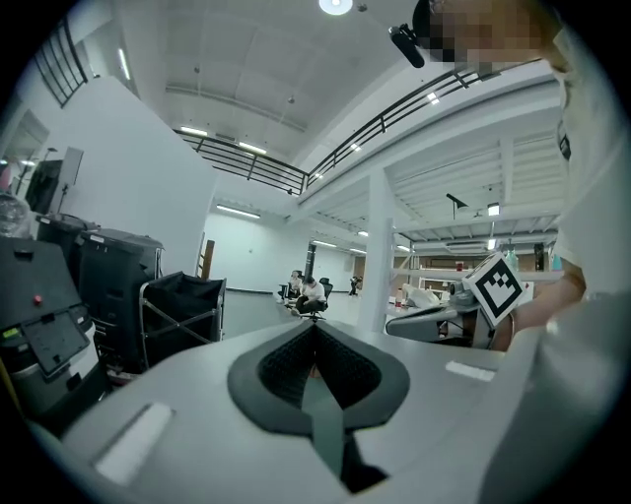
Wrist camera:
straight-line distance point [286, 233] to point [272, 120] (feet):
13.4
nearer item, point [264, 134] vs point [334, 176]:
point [334, 176]
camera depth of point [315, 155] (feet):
15.6
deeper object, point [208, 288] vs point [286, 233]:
point [286, 233]
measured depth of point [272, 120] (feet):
13.6
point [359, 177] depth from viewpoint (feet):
6.4
